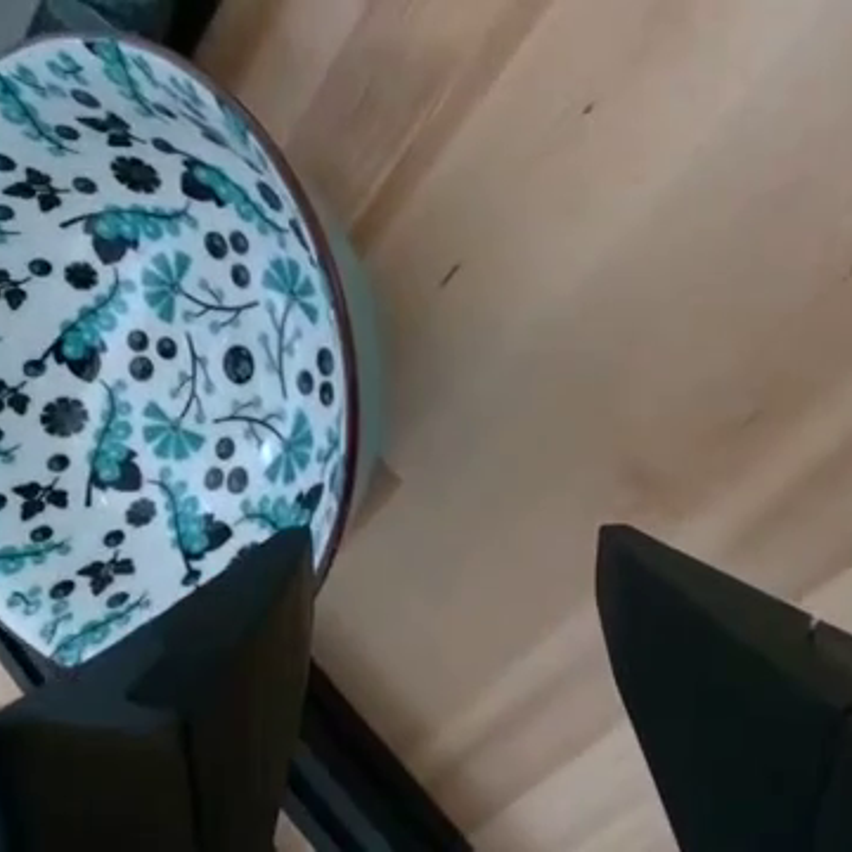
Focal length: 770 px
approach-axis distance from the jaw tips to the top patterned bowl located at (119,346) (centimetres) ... 8.5
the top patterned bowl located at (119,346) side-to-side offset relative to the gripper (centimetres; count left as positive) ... +7.7
